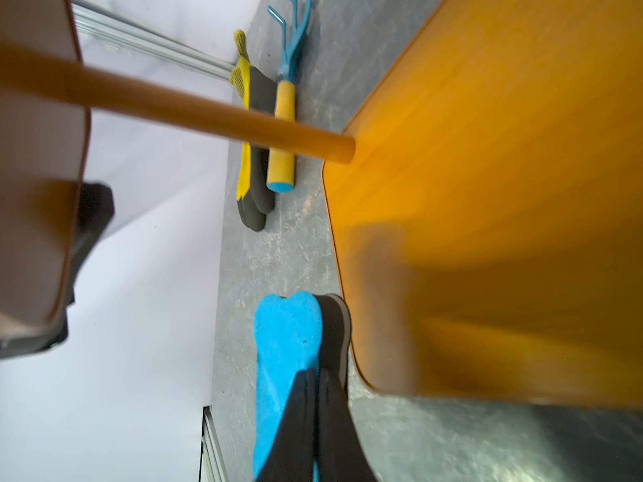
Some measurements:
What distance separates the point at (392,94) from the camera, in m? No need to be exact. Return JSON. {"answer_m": 0.14}
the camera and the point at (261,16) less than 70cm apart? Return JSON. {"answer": true}
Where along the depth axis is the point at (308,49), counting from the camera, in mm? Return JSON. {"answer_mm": 251}
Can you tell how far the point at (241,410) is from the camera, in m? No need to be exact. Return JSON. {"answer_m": 0.35}
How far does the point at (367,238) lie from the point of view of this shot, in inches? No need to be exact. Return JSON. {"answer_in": 6}
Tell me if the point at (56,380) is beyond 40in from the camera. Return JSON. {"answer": false}
